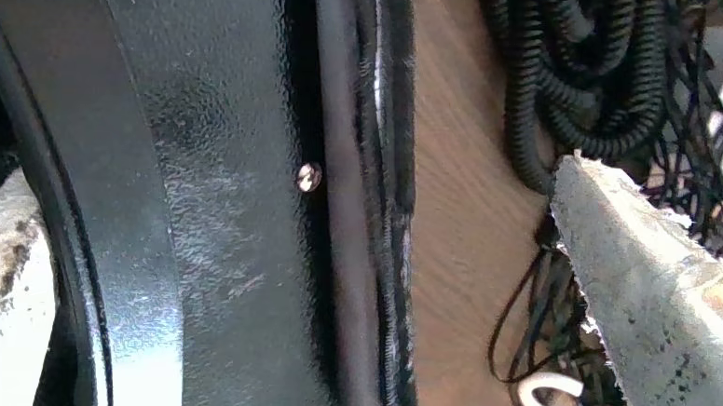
> I'd like the distance from the camera to the spot at [559, 105]. Give it in metres. Answer in a sentence.
Seen from the camera, the spot at [559, 105] lies at a depth of 0.501 m.
> Compared to the spot at [435, 3], how much farther from the lens is the spot at [463, 365]? Give it in metres. Answer in a sentence.
Relative to the camera, the spot at [463, 365] is deeper than the spot at [435, 3] by 0.132 m.
> From where the camera sits, does the spot at [494, 319] lie nearer than the spot at [461, 142]? (Y/N)
N
> Quick one: depth of the spot at [431, 290]? Give it in metres. Answer in a sentence.
The distance from the camera to the spot at [431, 290] is 0.495 m.
